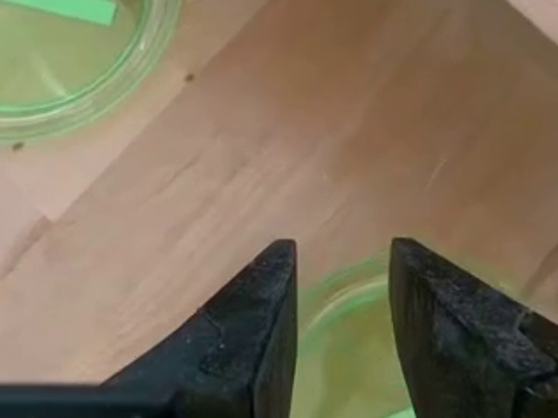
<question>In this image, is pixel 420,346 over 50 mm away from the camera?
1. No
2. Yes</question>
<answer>2</answer>
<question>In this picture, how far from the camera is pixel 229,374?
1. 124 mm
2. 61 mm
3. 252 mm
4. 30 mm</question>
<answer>2</answer>
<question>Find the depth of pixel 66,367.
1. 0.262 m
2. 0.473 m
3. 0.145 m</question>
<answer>1</answer>
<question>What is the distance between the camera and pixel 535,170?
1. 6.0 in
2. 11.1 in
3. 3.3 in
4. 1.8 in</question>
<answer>2</answer>
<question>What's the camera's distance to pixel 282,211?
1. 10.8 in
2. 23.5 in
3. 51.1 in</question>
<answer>1</answer>
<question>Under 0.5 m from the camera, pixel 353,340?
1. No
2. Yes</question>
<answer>2</answer>
